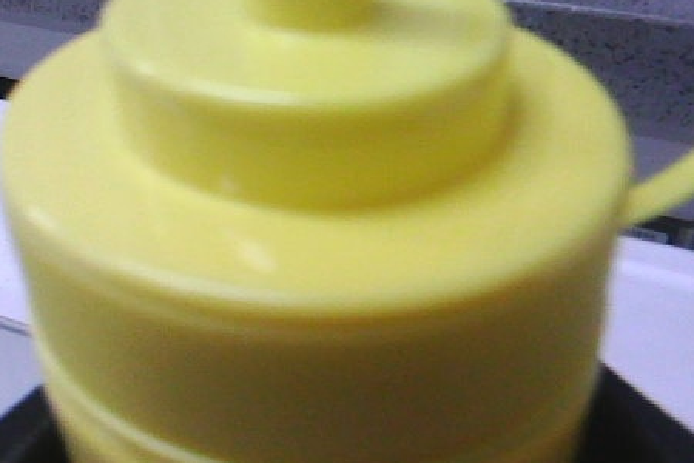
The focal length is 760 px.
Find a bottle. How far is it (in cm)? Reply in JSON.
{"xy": [318, 202], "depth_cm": 6.3}
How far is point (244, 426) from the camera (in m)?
0.063
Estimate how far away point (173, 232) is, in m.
0.062
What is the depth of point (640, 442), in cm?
8.5
